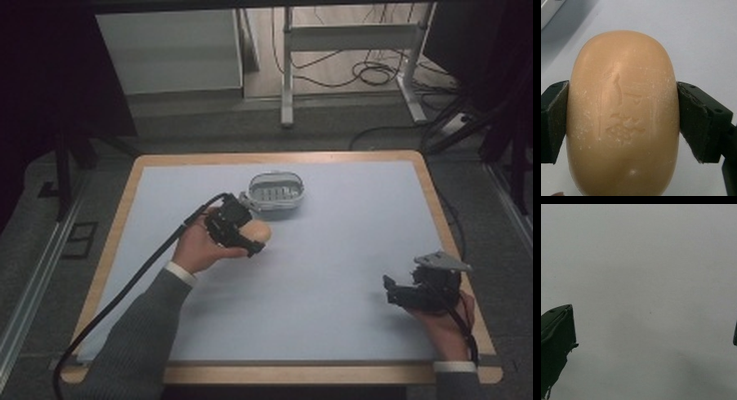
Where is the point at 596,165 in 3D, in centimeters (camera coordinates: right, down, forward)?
(-1.9, 3.0, 7.7)

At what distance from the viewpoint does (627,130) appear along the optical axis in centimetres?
8.0

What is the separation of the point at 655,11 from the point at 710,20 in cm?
5.8

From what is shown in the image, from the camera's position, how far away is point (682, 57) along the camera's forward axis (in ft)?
0.618

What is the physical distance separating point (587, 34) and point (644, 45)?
0.112m

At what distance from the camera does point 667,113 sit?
0.090 metres

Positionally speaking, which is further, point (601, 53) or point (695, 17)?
point (695, 17)

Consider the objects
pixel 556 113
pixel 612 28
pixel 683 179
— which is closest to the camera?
pixel 556 113

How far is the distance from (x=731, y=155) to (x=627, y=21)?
0.163 metres

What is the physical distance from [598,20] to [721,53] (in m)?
0.132

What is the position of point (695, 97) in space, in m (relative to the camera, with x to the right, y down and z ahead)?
(0.027, 0.000, 0.091)

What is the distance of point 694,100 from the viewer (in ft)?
0.299

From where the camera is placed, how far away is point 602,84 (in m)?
0.084

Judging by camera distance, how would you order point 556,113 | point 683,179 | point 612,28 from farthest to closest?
1. point 612,28
2. point 683,179
3. point 556,113

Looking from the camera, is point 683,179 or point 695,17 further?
point 695,17

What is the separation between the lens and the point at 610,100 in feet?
0.266

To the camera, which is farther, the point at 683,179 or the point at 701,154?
the point at 683,179

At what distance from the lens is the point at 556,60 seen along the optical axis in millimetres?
175

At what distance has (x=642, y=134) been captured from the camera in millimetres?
81

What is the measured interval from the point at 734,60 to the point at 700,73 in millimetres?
38

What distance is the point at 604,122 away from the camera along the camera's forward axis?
0.258 feet

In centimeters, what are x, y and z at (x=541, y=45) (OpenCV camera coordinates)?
(-10.5, -5.7, 17.6)
